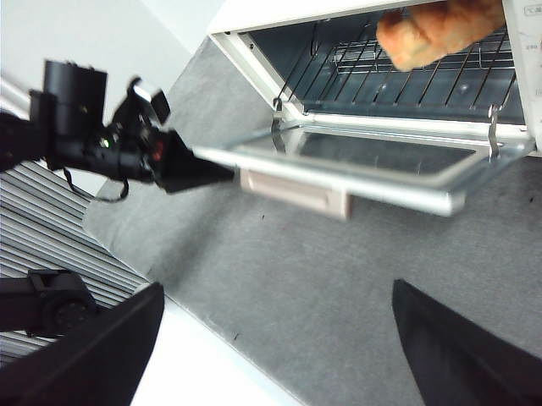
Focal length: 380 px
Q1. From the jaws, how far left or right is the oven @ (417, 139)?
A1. Right 14.9 centimeters.

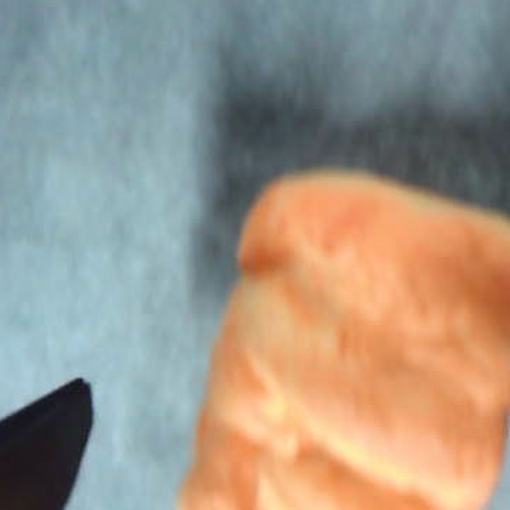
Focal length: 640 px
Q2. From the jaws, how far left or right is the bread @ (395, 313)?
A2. Right 1.2 centimeters.

